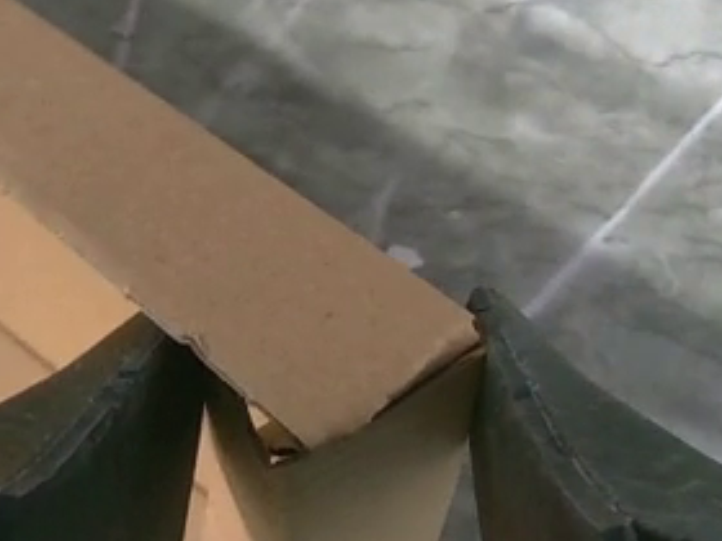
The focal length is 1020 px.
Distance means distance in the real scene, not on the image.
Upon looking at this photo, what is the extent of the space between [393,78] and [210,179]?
79 mm

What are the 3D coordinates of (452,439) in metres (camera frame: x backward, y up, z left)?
(-0.138, -0.022, -0.012)

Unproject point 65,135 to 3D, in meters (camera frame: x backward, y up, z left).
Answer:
(-0.138, 0.019, 0.040)

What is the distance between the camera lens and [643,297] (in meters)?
0.19

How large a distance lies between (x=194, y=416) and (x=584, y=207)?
90 millimetres

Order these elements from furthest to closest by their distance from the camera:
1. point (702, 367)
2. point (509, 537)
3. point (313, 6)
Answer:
point (313, 6), point (702, 367), point (509, 537)

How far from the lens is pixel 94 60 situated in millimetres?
148

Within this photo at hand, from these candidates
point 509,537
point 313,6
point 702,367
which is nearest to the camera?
point 509,537

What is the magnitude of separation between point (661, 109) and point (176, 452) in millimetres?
107

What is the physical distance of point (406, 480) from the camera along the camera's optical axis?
138 millimetres

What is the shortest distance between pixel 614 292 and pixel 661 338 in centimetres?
1.2

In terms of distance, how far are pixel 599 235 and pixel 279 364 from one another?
0.09 m

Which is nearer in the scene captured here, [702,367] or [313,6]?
[702,367]

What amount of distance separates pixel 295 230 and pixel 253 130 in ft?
0.32

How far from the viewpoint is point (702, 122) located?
6.97 inches

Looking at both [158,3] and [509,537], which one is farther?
[158,3]

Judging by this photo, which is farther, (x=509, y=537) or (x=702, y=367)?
(x=702, y=367)

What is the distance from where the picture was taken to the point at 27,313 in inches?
9.65

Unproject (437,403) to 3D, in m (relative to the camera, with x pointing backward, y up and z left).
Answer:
(-0.125, -0.016, -0.009)

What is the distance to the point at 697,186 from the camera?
180 mm

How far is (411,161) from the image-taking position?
0.678ft

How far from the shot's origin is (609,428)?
9.4 cm

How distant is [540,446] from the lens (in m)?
0.09
